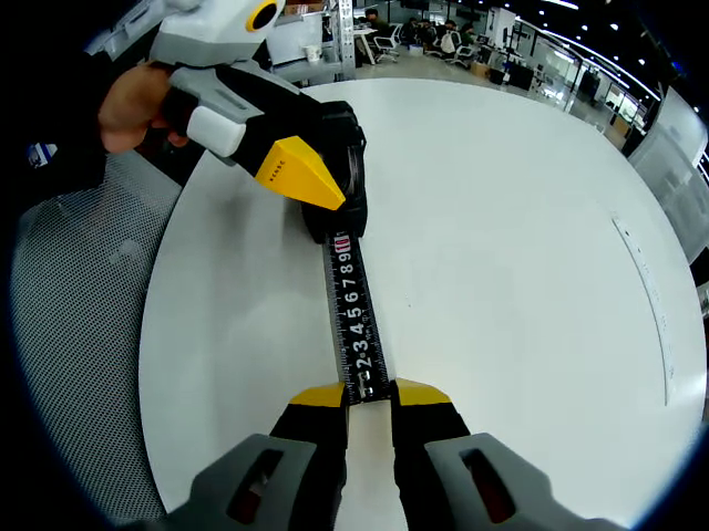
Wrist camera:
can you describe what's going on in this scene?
a gripper with yellow-tipped fingers is at the end of a black tape with white numbers, stretched out over a round white table. a hand at the upper left holds another grey, black and yellow device by the tape's housing. behind the table there's an open office with chairs, desks and a few people.

Is the point at (346, 151) more than 0.1 m from where the picture was taken?
Yes.

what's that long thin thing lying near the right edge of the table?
it's a thin white strip with markings along it, which looks like a ruler.

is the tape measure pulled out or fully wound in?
it's pulled out, with a stretch of the black numbered tape showing.

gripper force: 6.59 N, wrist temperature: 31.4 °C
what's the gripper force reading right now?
6.59 N

If I'm looking through this camera, how far away is the numbered blade at (356, 315)?
0.130 m.

